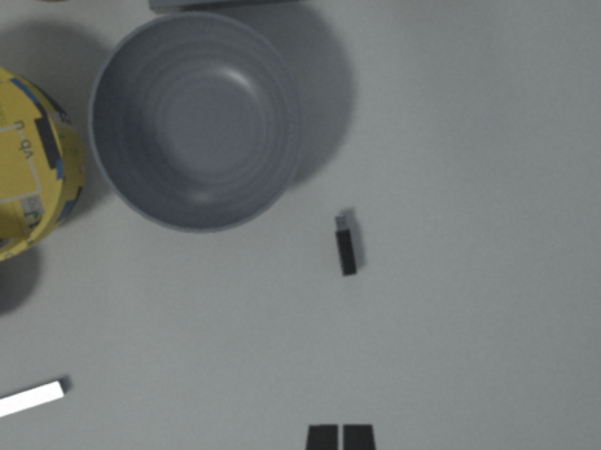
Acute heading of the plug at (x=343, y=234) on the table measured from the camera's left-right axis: 80°
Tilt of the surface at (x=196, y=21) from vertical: 22°
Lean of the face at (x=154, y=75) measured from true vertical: 50°
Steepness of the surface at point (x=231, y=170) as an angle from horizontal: 4°
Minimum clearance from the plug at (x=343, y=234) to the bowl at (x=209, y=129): 4.8 cm
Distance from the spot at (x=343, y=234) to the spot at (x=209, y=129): 12.7 cm
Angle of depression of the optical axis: 81°
